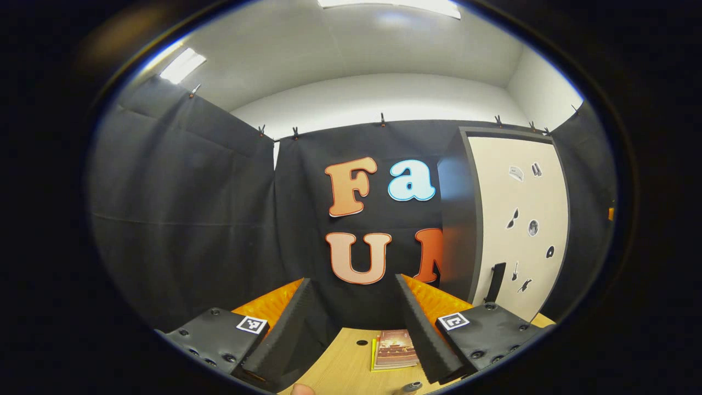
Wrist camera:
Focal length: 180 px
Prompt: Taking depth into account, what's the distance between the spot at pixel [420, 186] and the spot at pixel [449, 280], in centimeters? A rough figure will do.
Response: 51 centimeters

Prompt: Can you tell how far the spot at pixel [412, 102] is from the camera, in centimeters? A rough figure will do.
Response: Somewhere near 129 centimeters.

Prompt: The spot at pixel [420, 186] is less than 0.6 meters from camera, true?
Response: no

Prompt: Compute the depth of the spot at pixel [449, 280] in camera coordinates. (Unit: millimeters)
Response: I'd say 452 millimeters.

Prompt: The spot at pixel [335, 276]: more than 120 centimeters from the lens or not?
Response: no

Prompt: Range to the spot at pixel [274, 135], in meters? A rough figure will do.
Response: Around 1.10 meters.

